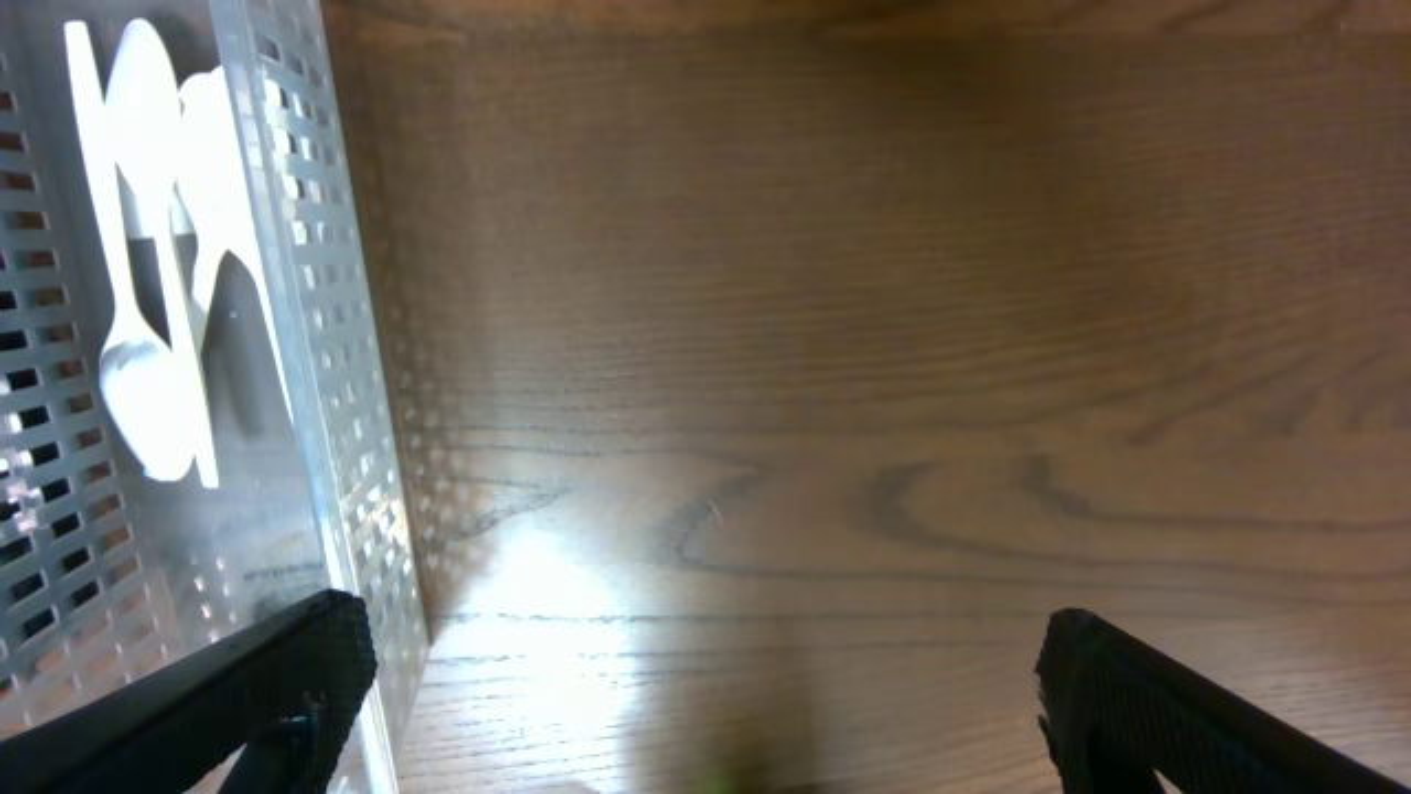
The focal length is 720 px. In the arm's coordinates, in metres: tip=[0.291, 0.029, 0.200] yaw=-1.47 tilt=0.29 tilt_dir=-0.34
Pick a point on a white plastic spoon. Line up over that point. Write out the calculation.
White plastic spoon: pixel (139, 373)
Spot straight below the gripper: (638, 393)
Offset right in the image: about -0.188 m
Offset up in the image: about 0.013 m
Image right, in the arm's axes = (cos(yaw), sin(yaw)) = (cos(-1.47), sin(-1.47)) = (0.101, -0.995)
Image up, in the arm's axes = (-sin(yaw), cos(yaw)) = (0.995, 0.101)
Move = offset right * image right + offset up * image up = -0.188 * (0.101, -0.995) + 0.013 * (0.995, 0.101) = (-0.006, 0.188) m
Target = tip + move = (0.291, 0.029) + (-0.006, 0.188) = (0.285, 0.217) m
Length of the move = sqrt((-0.006)^2 + 0.188^2) = 0.188 m
Lined up before the move (within 0.02 m)? 0.188 >= 0.02, so no
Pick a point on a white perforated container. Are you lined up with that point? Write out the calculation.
White perforated container: pixel (148, 563)
Spot straight below the gripper: (638, 393)
Offset right in the image: about -0.202 m
Offset up in the image: about -0.067 m
Image right, in the arm's axes = (cos(yaw), sin(yaw)) = (cos(-1.47), sin(-1.47)) = (0.101, -0.995)
Image up, in the arm's axes = (-sin(yaw), cos(yaw)) = (0.995, 0.101)
Move = offset right * image right + offset up * image up = -0.202 * (0.101, -0.995) + (-0.067) * (0.995, 0.101) = (-0.087, 0.194) m
Target = tip + move = (0.291, 0.029) + (-0.087, 0.194) = (0.204, 0.223) m
Length of the move = sqrt((-0.087)^2 + 0.194^2) = 0.213 m
Lined up (within 0.02 m)? 0.213 >= 0.02, so no
